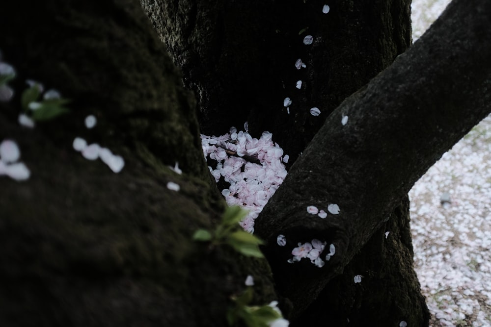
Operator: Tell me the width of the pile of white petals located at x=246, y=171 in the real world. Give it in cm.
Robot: 15.1 centimeters
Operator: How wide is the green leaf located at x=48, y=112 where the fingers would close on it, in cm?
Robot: 1.7 centimeters
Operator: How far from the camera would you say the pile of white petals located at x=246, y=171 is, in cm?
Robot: 101.3 centimeters
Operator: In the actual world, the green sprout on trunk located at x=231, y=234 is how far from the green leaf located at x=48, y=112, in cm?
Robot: 21.0 centimeters
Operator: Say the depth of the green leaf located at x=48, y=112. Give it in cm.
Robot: 51.7 centimeters
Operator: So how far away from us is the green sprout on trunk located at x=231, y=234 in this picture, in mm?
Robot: 570 millimeters
